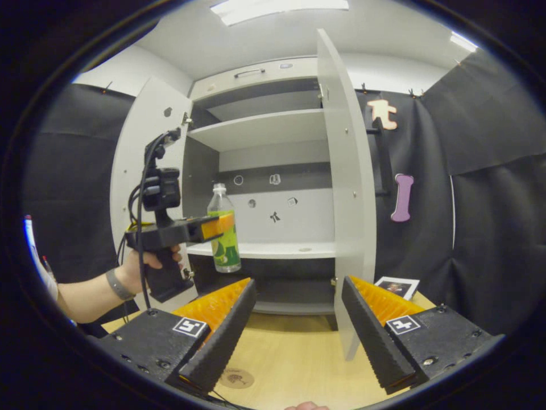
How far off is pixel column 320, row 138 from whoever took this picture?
0.665 m.

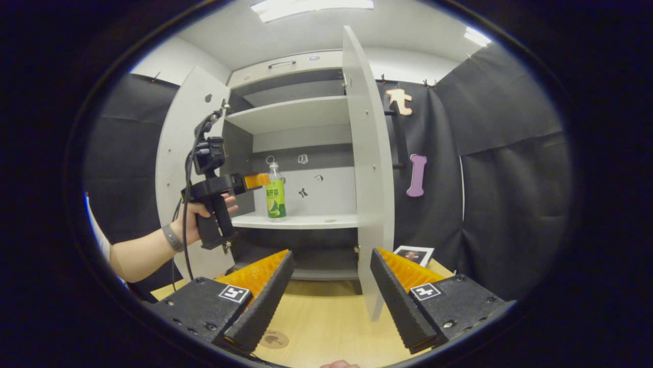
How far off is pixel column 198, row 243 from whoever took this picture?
0.361 m.

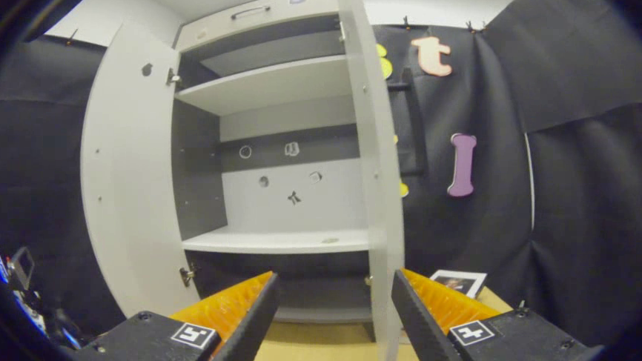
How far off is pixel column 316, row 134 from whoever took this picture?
0.735 m.

